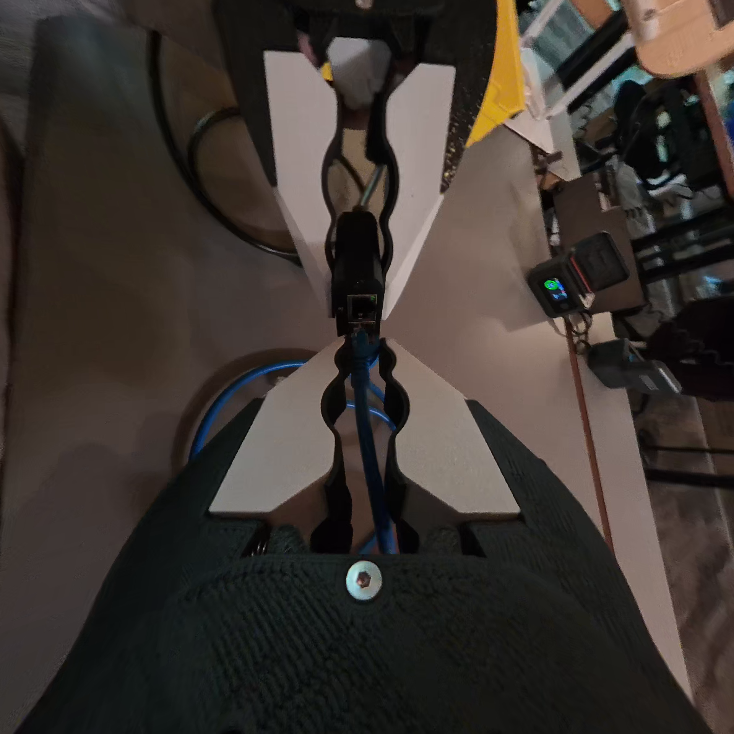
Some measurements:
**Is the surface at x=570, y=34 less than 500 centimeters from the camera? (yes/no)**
Yes

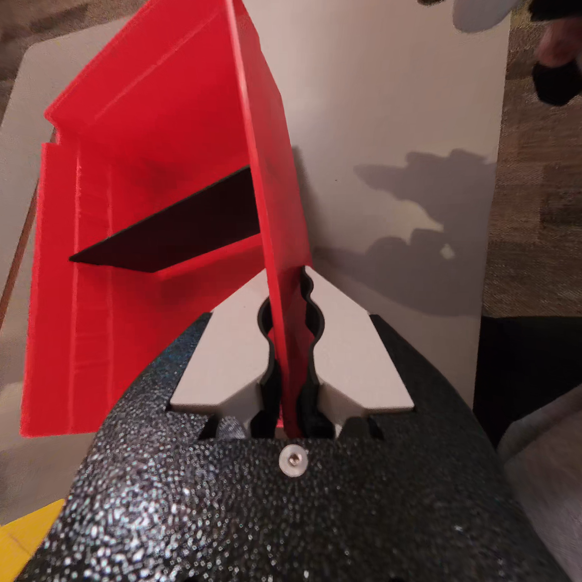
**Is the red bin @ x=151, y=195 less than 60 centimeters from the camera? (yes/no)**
Yes

